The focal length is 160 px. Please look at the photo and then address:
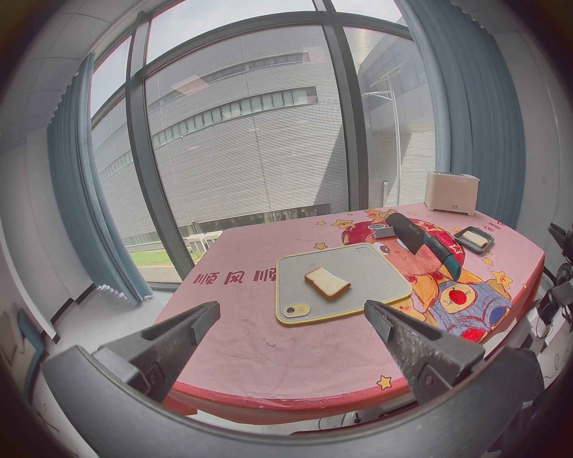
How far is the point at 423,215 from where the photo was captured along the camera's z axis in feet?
1.639

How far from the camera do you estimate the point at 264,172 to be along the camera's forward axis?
96.4 centimetres

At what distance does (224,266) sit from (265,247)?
0.135m

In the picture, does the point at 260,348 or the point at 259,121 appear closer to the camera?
the point at 260,348

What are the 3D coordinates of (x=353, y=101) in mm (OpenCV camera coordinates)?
(370, -698, 663)

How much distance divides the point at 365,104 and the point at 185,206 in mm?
1443

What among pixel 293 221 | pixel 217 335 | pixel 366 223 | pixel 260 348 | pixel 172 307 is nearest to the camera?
pixel 260 348

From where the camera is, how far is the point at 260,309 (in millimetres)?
267

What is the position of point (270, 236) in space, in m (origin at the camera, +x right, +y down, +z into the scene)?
(-0.053, 0.026, 0.540)

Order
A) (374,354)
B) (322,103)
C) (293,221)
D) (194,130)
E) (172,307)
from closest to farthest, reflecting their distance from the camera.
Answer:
(374,354)
(172,307)
(293,221)
(322,103)
(194,130)

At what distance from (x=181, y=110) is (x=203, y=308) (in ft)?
4.299

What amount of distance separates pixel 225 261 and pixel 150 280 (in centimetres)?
206.6

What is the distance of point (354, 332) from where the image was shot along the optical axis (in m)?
0.197

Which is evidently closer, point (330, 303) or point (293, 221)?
point (330, 303)

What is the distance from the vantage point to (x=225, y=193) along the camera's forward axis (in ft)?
3.402

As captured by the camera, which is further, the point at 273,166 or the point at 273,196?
the point at 273,196

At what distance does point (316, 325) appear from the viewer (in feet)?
0.731

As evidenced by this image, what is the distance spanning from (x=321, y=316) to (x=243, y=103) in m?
1.113

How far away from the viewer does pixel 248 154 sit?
0.919 m

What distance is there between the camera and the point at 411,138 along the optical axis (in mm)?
767

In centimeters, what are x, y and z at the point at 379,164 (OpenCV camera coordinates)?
(59.7, -41.8, 86.4)

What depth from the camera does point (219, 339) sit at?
0.216 metres

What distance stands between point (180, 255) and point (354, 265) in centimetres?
137.7
